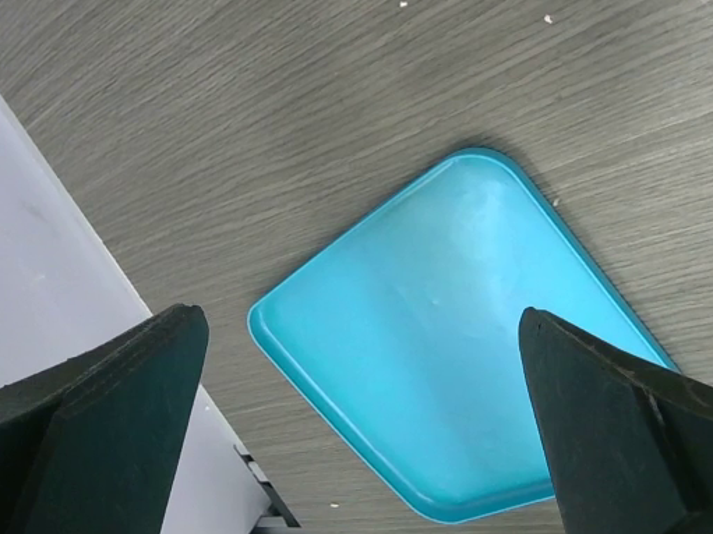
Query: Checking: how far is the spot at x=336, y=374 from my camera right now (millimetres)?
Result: It's roughly 328 millimetres from the lens.
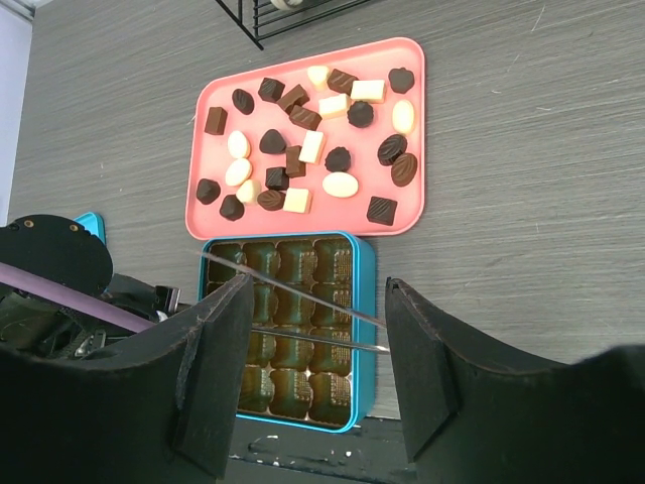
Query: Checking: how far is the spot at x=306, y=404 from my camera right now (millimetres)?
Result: It's roughly 391 millimetres from the lens.
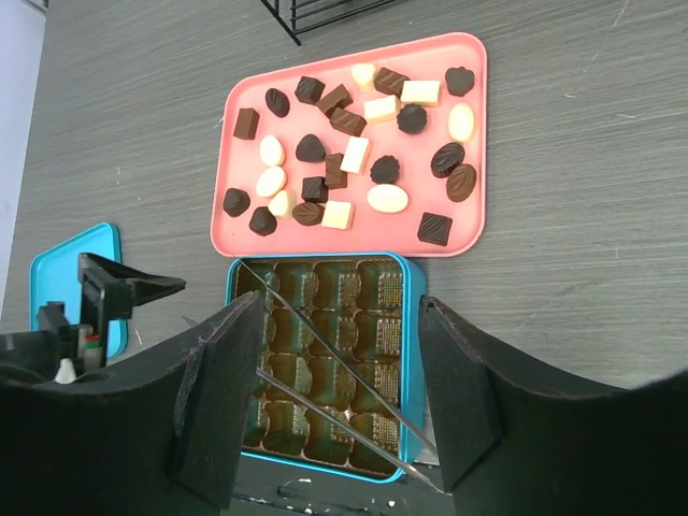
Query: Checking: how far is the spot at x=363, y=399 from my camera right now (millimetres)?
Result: It's roughly 378 millimetres from the lens.
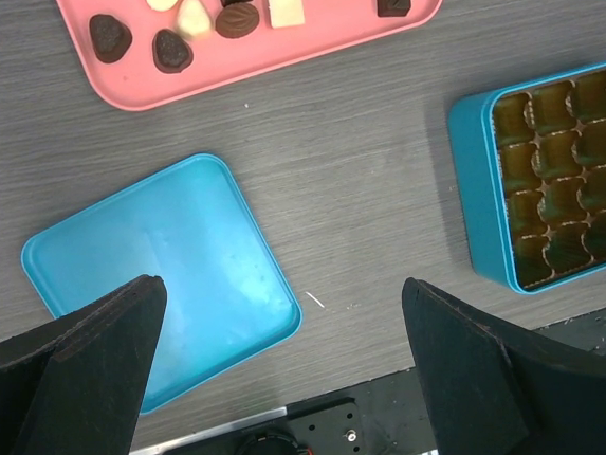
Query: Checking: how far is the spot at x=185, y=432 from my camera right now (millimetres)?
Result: It's roughly 389 millimetres from the lens.
